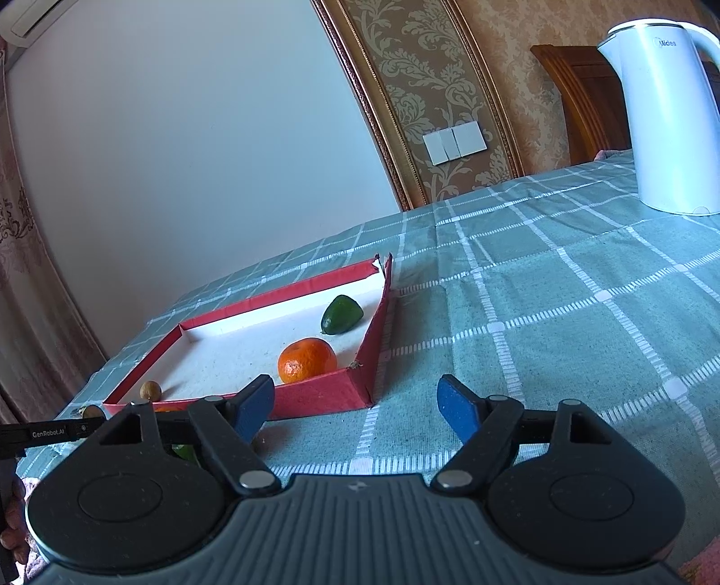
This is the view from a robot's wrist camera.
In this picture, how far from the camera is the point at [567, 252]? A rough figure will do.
Approx. 28 cm
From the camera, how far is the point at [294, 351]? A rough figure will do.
Approx. 24 cm
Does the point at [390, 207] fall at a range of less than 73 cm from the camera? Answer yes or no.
No
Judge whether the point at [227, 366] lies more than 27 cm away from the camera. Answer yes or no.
Yes
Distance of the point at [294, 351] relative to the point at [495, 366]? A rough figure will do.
Approx. 14 cm
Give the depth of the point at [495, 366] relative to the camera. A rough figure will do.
Approx. 20 cm
